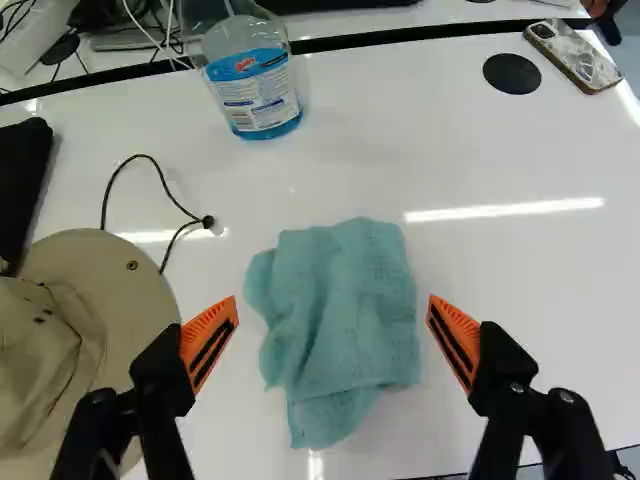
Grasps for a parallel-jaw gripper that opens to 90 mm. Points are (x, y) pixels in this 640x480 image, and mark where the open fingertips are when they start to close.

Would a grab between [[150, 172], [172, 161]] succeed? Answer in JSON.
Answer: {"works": false, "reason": "off_balance"}

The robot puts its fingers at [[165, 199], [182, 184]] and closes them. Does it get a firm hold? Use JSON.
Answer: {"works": true}

